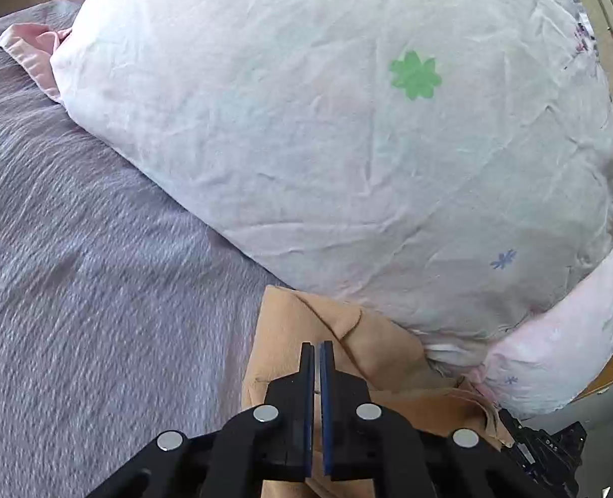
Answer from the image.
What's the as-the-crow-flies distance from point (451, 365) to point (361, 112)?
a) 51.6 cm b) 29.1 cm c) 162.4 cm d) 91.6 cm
b
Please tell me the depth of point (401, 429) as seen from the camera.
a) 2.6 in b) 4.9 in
a
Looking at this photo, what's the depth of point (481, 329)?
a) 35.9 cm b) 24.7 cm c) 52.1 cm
b
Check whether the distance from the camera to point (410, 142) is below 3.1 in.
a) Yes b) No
b
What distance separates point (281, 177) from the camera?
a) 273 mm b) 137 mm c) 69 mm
b
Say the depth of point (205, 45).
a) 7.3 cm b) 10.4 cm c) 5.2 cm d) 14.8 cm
b
